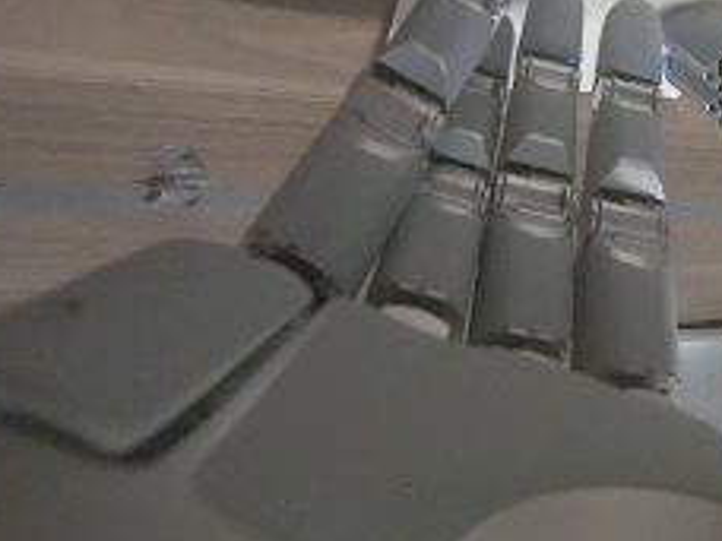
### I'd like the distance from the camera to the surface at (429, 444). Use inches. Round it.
3in

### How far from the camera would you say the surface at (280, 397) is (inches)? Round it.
3in

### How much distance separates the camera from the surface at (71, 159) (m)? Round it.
0.24m

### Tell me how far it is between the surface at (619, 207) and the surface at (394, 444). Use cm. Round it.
7cm

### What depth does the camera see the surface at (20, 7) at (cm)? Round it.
17cm

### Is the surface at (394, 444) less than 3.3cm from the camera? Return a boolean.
False

